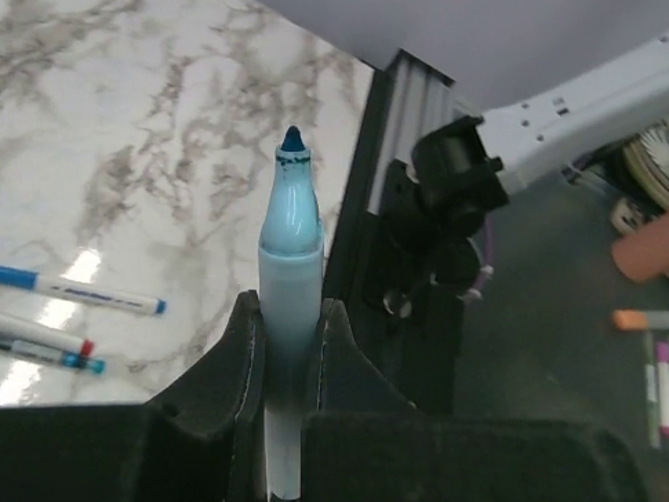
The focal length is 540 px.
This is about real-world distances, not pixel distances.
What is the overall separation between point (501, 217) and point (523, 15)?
0.26 meters

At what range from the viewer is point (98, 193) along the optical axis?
0.44 m

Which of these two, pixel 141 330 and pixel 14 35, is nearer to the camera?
pixel 141 330

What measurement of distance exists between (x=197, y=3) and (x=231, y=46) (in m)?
0.07

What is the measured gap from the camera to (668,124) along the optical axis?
901 millimetres

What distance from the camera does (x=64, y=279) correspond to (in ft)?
1.30

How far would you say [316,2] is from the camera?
71.1cm

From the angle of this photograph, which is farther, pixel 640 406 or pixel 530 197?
pixel 530 197

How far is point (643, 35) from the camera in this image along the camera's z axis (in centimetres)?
66.7

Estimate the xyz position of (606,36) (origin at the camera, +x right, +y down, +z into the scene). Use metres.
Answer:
(0.342, -0.270, 0.677)

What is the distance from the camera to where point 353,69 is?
27.23 inches

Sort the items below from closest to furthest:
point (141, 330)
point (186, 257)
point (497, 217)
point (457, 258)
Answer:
point (141, 330) < point (186, 257) < point (457, 258) < point (497, 217)

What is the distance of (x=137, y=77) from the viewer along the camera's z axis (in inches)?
20.52

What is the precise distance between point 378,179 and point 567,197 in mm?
327

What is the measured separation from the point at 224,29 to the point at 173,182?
23.6 cm

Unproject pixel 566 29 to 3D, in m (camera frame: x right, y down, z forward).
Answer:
(0.293, -0.280, 0.680)

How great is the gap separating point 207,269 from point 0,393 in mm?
175

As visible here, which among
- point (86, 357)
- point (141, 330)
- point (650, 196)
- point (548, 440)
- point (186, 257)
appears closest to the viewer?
point (548, 440)

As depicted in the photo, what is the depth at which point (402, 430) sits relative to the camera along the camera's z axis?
33mm

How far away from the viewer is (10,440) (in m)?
0.03

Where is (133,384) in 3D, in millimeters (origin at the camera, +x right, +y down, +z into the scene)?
(-145, 95, 384)

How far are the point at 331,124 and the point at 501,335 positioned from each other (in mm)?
300

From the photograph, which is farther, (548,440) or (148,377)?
(148,377)
